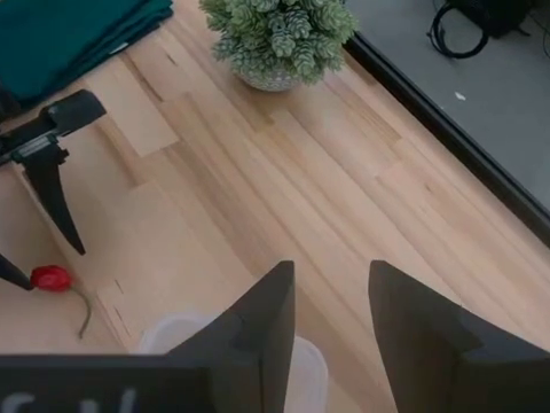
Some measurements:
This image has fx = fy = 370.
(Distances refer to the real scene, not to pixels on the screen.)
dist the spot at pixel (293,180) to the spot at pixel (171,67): 192 mm
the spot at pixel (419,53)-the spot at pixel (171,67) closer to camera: the spot at pixel (171,67)
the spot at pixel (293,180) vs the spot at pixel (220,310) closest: the spot at pixel (220,310)
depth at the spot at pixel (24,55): 382 mm
